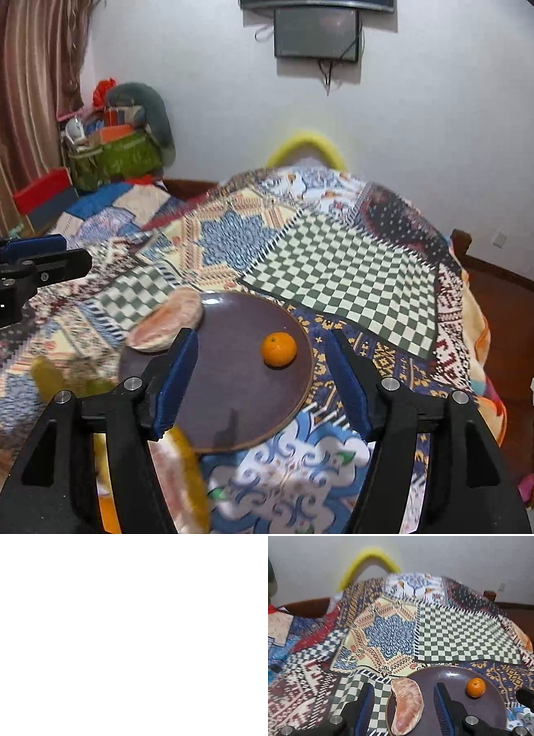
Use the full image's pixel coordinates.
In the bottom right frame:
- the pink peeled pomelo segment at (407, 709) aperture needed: 4 cm.
